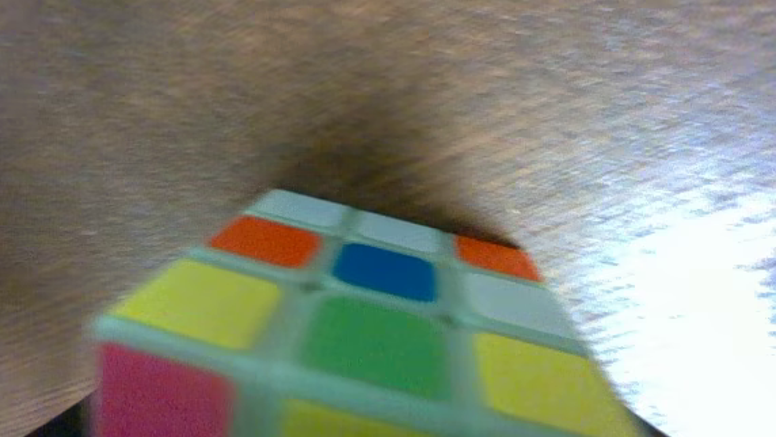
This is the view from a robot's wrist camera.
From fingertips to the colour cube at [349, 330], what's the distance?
4.8 cm.
